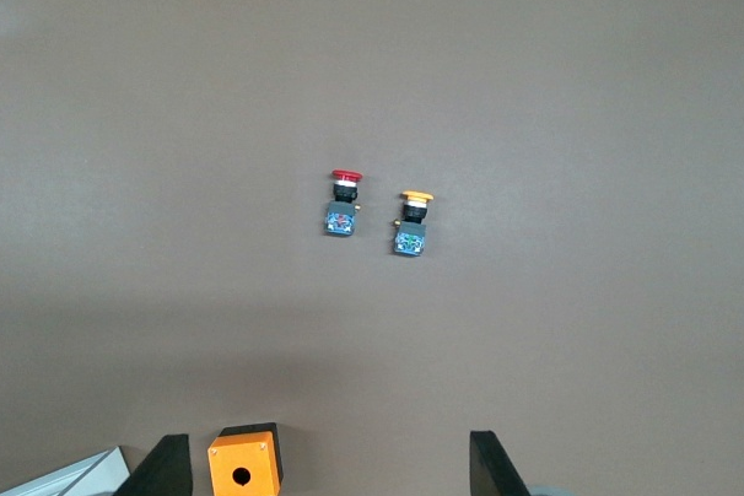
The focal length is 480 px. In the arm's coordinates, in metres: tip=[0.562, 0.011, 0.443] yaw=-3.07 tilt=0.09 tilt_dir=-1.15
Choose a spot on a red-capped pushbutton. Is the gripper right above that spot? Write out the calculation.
Red-capped pushbutton: at (344, 199)
Where the gripper would land: (360, 302)
Offset right in the image ≈ -0.017 m
Offset up in the image ≈ 0.129 m
Image right, in the arm's axes = (cos(yaw), sin(yaw)) = (cos(-3.07), sin(-3.07)) = (-0.997, -0.072)
Image up, in the arm's axes = (-sin(yaw), cos(yaw)) = (0.072, -0.997)
Move = offset right * image right + offset up * image up = -0.017 * (-0.997, -0.072) + 0.129 * (0.072, -0.997) = (0.026, -0.127) m
Target = tip + move = (0.562, 0.011) + (0.026, -0.127) = (0.588, -0.116) m
Length of the move = sqrt(0.026^2 + (-0.127)^2) = 0.130 m
Lined up (within 0.02 m)? 0.130 >= 0.02, so no
